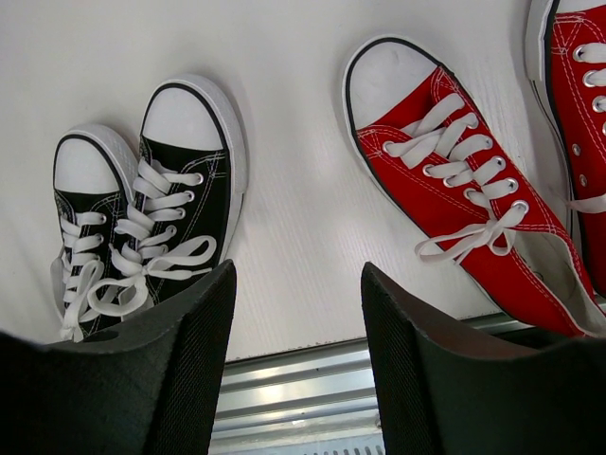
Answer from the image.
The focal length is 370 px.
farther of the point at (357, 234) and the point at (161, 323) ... the point at (357, 234)
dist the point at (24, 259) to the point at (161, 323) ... 41 cm
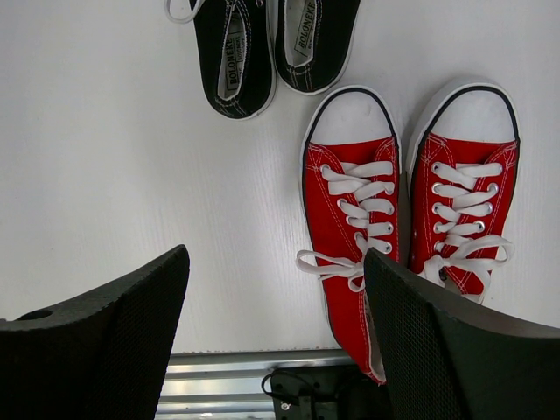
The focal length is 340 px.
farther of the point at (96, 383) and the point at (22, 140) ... the point at (22, 140)
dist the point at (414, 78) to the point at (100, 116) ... 30 cm
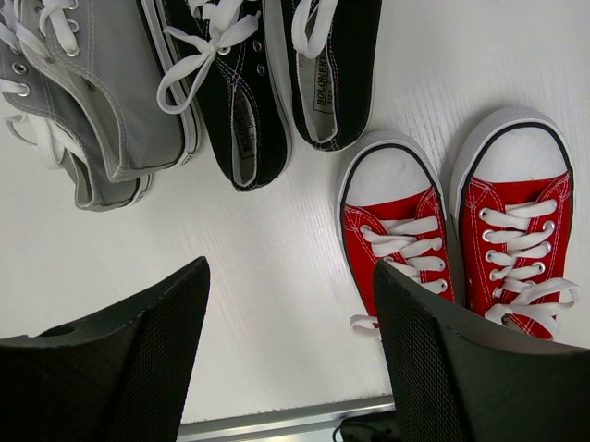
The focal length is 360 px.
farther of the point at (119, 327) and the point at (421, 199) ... the point at (421, 199)
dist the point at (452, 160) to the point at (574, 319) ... 19 cm
